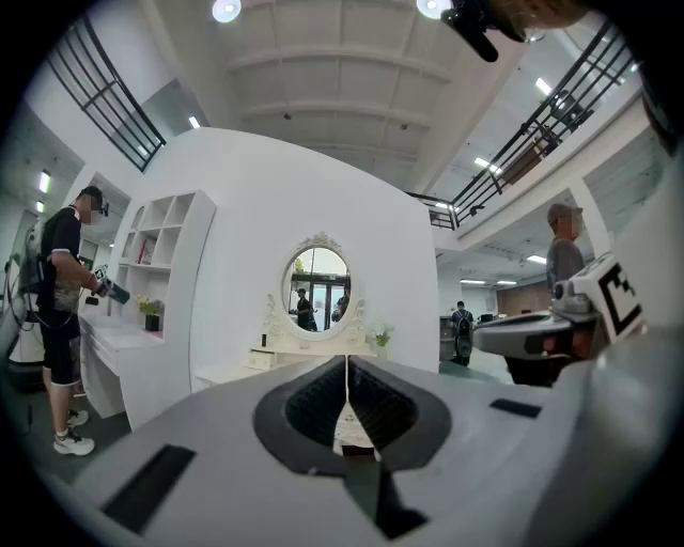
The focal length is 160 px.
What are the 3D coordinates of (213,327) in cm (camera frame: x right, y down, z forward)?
(-93.1, 39.1, 93.9)

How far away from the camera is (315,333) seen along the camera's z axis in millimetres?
935

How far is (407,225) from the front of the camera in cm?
120.1

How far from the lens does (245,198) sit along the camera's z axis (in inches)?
47.44

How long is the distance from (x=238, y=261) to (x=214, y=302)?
361 mm

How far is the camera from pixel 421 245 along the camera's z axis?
3.832 ft

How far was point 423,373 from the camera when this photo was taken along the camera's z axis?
75 mm

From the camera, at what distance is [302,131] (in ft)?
12.260

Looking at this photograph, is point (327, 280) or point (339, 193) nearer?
point (327, 280)

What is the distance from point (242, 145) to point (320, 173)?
114.7 centimetres

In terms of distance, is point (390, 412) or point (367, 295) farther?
point (367, 295)

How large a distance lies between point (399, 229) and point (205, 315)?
63.20 inches

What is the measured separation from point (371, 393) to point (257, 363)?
0.878 meters

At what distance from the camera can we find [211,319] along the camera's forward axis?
951 mm

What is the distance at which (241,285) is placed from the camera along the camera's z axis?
102.9 cm

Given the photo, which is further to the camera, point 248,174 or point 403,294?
point 248,174

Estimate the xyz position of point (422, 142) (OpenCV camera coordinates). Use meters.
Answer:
(2.483, -4.081, 3.883)

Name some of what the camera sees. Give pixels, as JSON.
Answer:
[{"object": "oval mirror", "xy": [319, 281]}]
